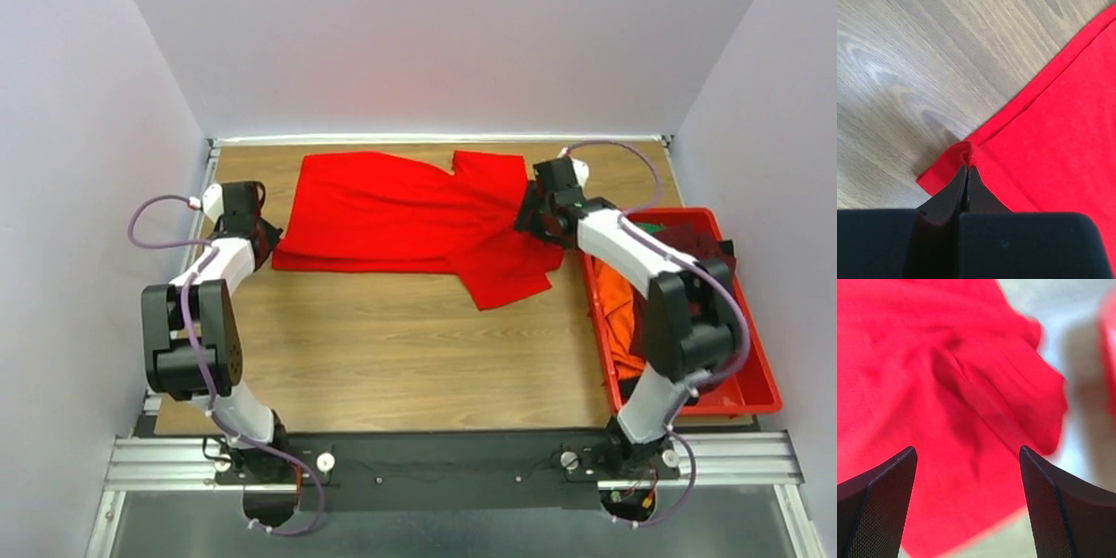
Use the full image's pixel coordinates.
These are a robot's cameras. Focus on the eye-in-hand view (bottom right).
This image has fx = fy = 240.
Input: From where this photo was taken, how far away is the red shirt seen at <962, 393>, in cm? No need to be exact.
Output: Somewhere near 22 cm.
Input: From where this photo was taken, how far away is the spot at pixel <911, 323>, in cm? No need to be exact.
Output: Somewhere near 22 cm.
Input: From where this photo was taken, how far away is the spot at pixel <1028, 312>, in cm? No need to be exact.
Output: Somewhere near 20 cm.
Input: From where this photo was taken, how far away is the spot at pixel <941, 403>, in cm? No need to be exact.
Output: Somewhere near 22 cm.
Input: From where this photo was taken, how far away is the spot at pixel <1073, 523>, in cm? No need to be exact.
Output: Somewhere near 7 cm.
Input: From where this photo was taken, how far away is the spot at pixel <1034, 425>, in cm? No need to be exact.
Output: Somewhere near 22 cm.
